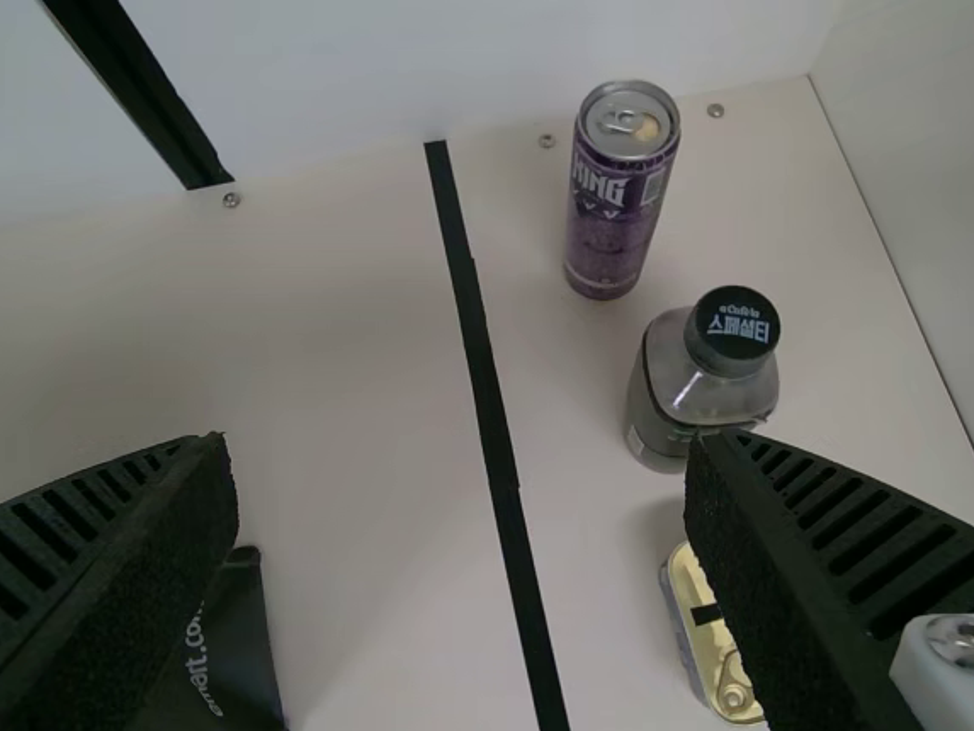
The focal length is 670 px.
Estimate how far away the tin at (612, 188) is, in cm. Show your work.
Physical size ~ 5.2 cm
Edge pixels: (572, 185), (664, 194)
Size in the image = sqrt((664 - 572)**2 + (194 - 185)**2) = 92 px
Depth = focal length * physical size / size in the image = 670 * 5.2 / 92 = 37.9 cm
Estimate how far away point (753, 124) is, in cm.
53.4
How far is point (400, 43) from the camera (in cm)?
44.8
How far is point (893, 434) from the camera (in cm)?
44.7
